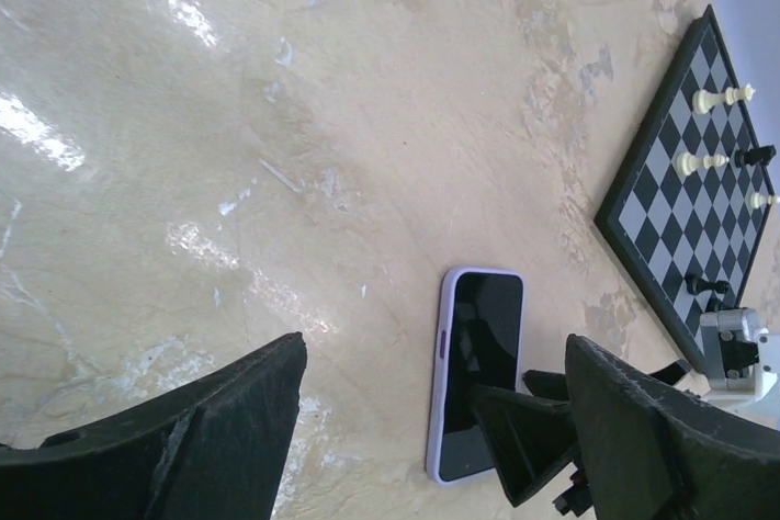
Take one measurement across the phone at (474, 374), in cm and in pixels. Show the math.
True span ≈ 15.0 cm
Edges: (467, 478), (483, 269)
Span in the image = √((483 - 467)² + (478 - 269)²) = 210 px
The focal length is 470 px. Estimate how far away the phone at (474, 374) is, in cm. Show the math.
Distance = focal length · true span / span in the image = 470 · 15.0 / 210 = 33.6 cm
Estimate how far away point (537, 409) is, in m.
0.275
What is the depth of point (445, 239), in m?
0.324
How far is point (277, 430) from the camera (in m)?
0.123
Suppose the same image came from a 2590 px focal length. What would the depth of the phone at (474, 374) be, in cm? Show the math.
Distance = focal length · true span / span in the image = 2590 · 15.0 / 210 = 185.0 cm
